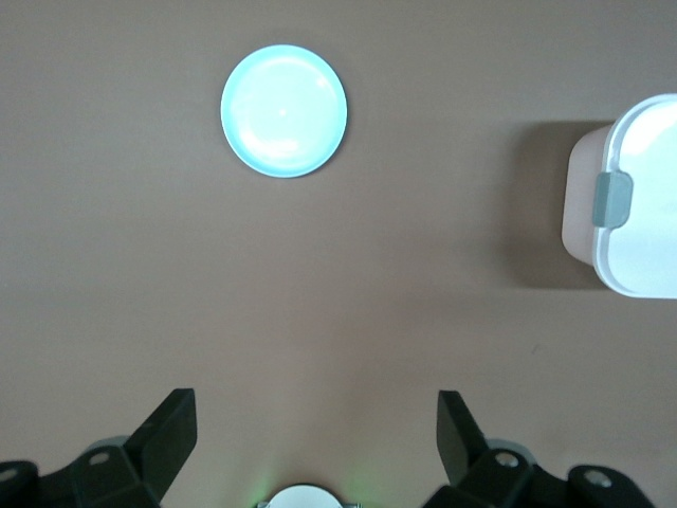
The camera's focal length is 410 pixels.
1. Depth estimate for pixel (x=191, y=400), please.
6.0 in
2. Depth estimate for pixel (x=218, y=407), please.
27.9 in
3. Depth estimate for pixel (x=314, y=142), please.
24.2 in
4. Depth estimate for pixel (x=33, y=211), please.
25.6 in
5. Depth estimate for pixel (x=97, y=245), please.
25.9 in
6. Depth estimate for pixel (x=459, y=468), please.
4.8 in
